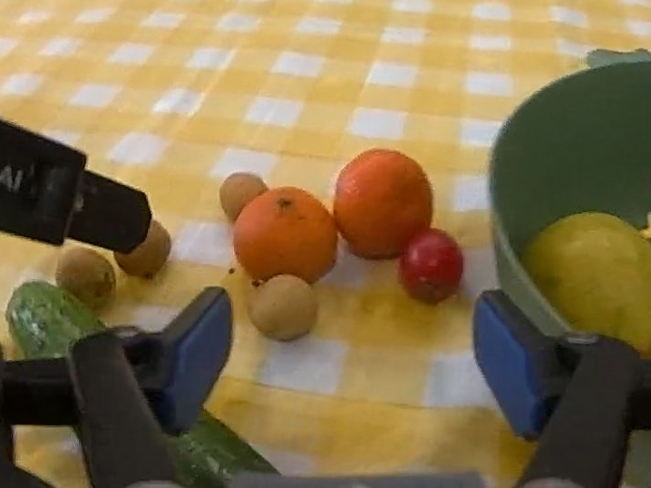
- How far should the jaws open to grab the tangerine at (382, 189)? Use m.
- About 0.043 meters.
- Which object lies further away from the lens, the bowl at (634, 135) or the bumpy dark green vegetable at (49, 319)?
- It's the bowl.
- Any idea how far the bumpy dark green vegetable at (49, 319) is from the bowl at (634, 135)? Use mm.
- Just about 260 millimeters.
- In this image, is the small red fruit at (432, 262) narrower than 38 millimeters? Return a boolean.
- True
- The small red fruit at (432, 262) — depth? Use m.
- Approximately 0.276 meters.
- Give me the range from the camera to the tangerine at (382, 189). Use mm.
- About 290 millimeters from the camera.
